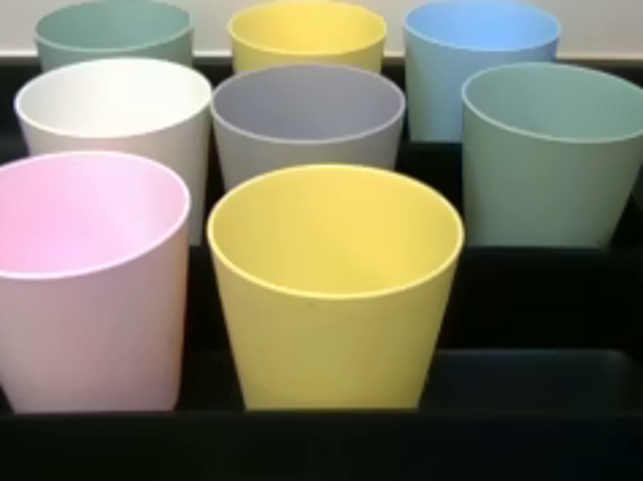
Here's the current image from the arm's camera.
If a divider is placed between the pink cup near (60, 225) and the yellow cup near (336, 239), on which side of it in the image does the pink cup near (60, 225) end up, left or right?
left
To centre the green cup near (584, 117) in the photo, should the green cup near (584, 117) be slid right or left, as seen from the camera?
left
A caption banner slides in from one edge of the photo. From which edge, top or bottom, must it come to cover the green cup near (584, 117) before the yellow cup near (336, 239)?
top
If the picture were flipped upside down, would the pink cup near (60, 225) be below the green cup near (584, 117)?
no
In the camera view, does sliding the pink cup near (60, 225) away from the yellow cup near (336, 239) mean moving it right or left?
left
